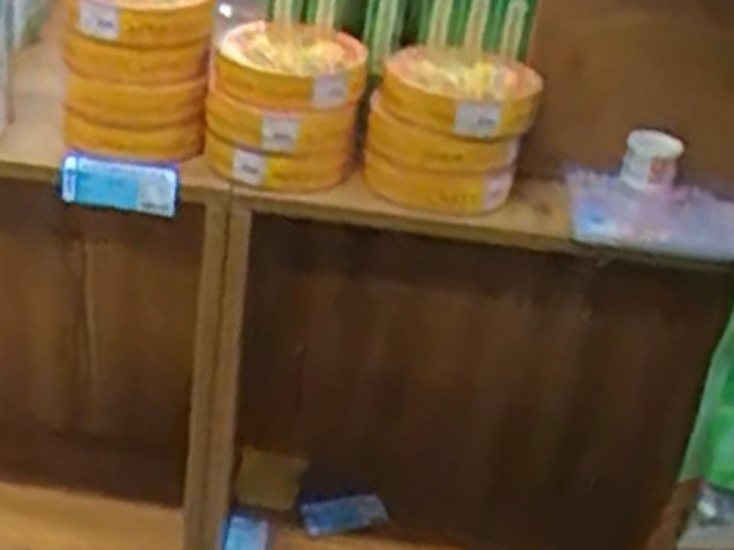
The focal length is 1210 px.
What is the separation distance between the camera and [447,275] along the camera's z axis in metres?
0.926

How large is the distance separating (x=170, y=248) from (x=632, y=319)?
39.3cm

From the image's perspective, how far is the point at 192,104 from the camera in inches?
35.01

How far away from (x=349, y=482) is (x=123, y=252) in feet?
1.020

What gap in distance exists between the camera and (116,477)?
45.75 inches

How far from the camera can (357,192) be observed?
868mm

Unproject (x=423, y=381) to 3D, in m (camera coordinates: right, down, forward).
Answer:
(0.046, 0.088, 1.013)

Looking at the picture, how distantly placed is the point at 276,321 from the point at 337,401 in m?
0.089

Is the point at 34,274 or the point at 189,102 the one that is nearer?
the point at 189,102

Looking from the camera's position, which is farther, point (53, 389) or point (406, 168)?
point (53, 389)

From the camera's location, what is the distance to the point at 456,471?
1.051 metres

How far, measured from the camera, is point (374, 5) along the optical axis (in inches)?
37.36

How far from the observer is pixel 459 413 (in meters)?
1.017

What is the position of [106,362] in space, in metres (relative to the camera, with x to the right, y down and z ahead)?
(-0.246, 0.083, 1.126)

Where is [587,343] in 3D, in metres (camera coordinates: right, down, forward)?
(0.161, 0.051, 0.914)

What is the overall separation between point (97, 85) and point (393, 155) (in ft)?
0.715

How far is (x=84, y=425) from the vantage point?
3.805 feet

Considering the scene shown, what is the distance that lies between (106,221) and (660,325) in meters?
0.476

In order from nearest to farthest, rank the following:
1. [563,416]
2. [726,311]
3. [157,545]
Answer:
[726,311] < [563,416] < [157,545]

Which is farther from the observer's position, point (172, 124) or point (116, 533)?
point (116, 533)

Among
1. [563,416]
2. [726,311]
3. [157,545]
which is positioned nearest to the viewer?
[726,311]

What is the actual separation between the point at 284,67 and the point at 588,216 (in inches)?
9.57

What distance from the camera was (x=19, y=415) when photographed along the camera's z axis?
3.834ft
